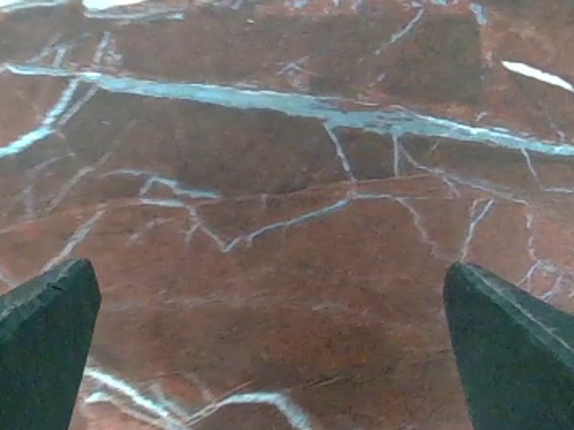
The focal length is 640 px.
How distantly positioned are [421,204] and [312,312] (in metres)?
0.047

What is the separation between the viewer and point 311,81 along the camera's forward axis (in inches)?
8.06

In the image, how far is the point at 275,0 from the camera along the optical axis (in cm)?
21.1

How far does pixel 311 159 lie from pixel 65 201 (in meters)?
0.078

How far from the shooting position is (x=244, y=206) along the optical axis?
195mm

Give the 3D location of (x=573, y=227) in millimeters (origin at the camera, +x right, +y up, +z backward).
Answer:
(87, -4, -194)

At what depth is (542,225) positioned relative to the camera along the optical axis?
0.637 feet

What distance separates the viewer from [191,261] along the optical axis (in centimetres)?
19.1

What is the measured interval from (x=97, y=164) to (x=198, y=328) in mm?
61

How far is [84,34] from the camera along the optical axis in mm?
208

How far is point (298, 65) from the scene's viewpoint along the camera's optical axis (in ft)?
0.676

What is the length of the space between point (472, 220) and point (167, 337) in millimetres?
98

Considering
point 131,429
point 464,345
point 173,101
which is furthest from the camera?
point 173,101

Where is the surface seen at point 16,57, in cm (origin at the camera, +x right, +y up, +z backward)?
(-9.0, 5.2, -20.6)

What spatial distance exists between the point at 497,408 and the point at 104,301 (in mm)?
117

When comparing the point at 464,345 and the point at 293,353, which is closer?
the point at 464,345

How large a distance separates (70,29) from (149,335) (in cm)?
10.5

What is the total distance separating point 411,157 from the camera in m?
0.199

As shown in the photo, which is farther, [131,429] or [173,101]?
[173,101]

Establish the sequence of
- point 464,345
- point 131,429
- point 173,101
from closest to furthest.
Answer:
point 464,345
point 131,429
point 173,101

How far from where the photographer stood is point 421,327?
0.187 metres

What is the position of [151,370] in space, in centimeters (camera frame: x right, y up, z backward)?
(-3.9, -4.5, -18.4)
